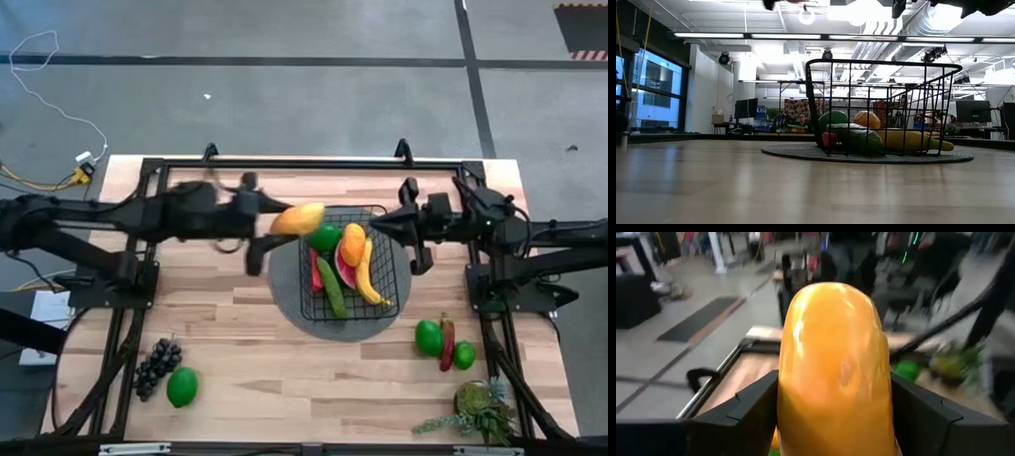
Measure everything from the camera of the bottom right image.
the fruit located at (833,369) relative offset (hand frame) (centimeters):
left by 0.3, up by 1.8 and back by 2.3
